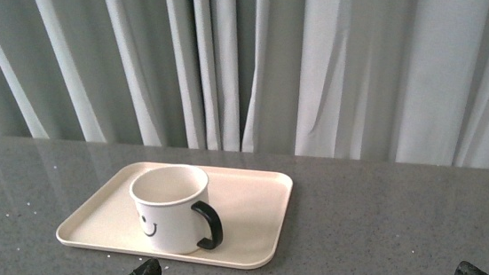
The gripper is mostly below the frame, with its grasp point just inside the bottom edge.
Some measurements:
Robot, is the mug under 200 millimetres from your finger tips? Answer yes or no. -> no
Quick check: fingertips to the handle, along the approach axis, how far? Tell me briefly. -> About 276 millimetres, forward only.
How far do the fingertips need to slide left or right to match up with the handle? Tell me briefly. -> It's 101 millimetres to the left.
